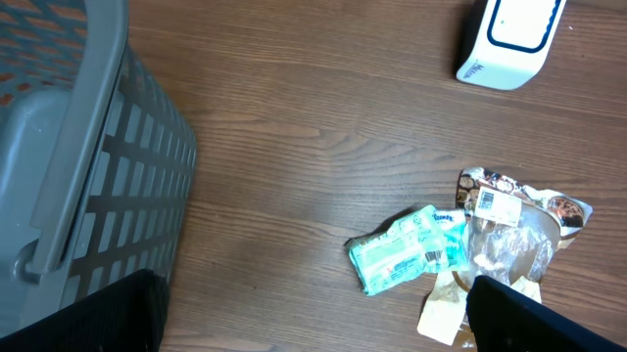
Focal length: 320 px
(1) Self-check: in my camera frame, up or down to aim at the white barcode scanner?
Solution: Up
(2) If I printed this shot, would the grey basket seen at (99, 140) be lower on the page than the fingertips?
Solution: No
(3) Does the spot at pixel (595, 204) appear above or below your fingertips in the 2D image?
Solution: Above
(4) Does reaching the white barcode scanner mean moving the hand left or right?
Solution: Right
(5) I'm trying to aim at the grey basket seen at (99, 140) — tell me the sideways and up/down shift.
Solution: Left 10.6 cm; up 2.0 cm
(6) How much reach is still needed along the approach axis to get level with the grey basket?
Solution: 7.8 cm
